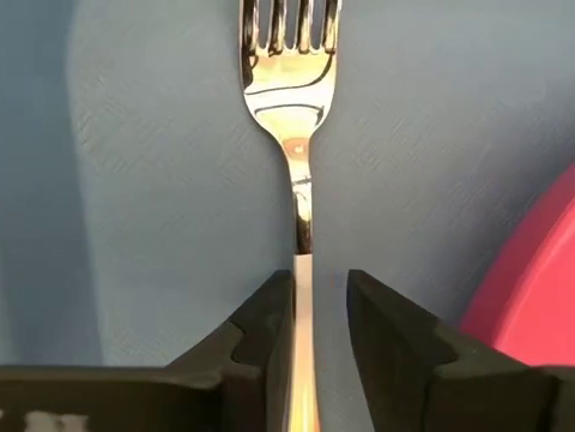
Question: How much left-right adjustment before the fingers are lined up with the fork at [288, 72]? Give it in cm. Leave out the unit. Use signs: + is right.
Answer: -0.7

Question: How far ahead of your fingertips is the fork at [288, 72], counting only the way the gripper faces? Give it in cm. Leave out the unit.
Answer: 0.7

